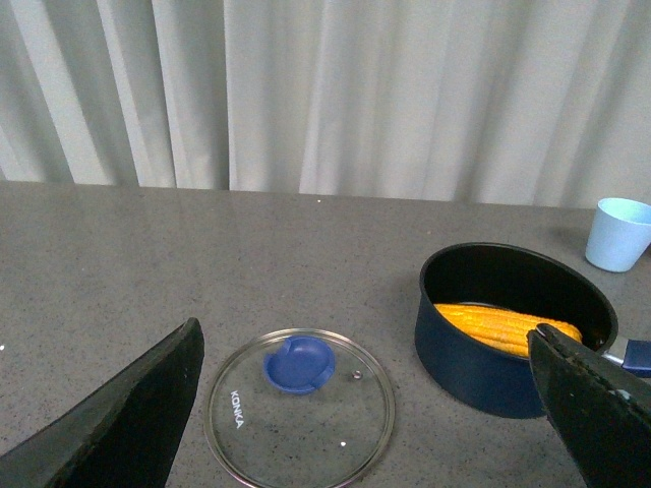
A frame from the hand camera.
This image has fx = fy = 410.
> How far off is the pot at (478,365) from whoever took this picture?
The z-distance from the camera to the pot at (478,365) is 32.7 cm.
> Does the spot at (148,38) appear deeper in the image than the lid at (300,407)? True or false?
true
> How far off is the spot at (401,287) from whoever took this picture?
The camera is separated from the spot at (401,287) by 50.9 cm.
> camera to the spot at (477,280) distance pls
Along the camera's viewing axis, the spot at (477,280) is 45.9 cm out.
> What's the distance to the spot at (471,342) from the camera position?
The camera's distance to the spot at (471,342) comes out to 31.9 cm.
> From the camera, how far is the spot at (491,295)?
The estimated depth of the spot at (491,295) from the camera is 46.6 cm.
> Now find how far the lid at (300,407) is from the pot at (478,365).
Between the pot at (478,365) and the lid at (300,407), the distance is 15.5 cm.
